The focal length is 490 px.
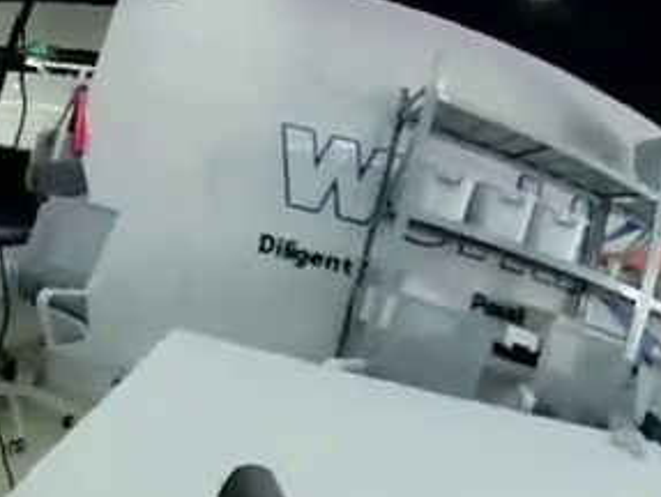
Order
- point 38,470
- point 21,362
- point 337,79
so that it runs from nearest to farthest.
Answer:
point 38,470 → point 21,362 → point 337,79

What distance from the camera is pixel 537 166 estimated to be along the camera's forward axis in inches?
111.79

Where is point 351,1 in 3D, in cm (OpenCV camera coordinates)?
(17.8, -153.6, 276.2)

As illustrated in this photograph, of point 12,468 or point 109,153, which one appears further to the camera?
point 109,153

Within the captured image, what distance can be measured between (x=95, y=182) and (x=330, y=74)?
1464mm

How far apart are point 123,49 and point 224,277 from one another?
146.7 centimetres

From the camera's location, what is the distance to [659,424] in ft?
4.080

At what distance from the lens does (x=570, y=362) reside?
7.152ft

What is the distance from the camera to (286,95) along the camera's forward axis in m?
2.697

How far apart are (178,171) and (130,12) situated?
1.050 m

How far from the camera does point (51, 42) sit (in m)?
2.949

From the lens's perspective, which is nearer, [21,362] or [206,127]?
[21,362]

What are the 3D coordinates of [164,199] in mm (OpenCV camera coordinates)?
(-893, -287, 2563)

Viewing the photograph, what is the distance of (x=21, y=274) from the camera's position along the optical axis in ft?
5.702

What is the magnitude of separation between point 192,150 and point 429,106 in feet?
4.223

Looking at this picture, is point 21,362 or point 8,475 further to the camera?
point 21,362

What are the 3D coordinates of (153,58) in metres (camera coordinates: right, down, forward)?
(-0.959, -1.120, 2.526)

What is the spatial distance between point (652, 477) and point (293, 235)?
2180 mm

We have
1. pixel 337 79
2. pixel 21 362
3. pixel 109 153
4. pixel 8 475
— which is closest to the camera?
pixel 8 475

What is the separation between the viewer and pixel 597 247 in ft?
9.796

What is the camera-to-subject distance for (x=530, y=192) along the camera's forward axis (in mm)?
2946

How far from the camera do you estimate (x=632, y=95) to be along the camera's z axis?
303.3 centimetres

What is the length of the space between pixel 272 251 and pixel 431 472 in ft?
7.062
